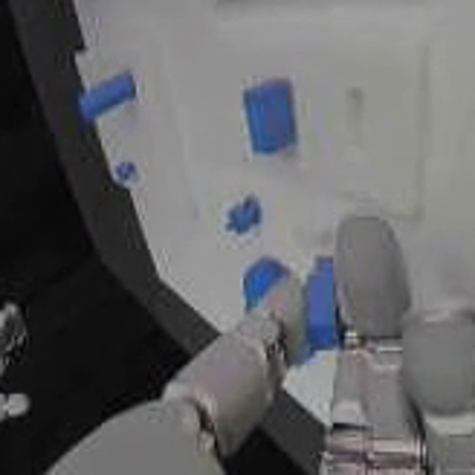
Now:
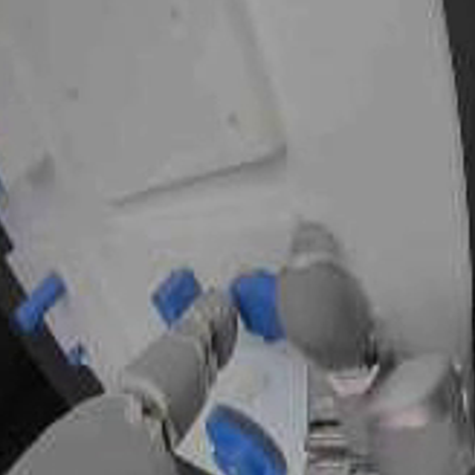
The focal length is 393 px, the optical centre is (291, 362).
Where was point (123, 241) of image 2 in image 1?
[217, 46]
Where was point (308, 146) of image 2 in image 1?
out of view
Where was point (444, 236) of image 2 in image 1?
out of view
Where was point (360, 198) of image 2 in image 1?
out of view
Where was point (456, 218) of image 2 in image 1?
out of view
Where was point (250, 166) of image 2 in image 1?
out of view
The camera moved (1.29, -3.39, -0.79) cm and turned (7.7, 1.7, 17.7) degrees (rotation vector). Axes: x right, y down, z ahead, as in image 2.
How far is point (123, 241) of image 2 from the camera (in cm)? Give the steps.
In image 1: (217, 46)
Lens distortion: too large to triangulate
Depth ≈ 18.8 cm
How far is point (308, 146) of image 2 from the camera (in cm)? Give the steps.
In image 1: out of view, so can't triangulate
Depth ≈ 10.6 cm
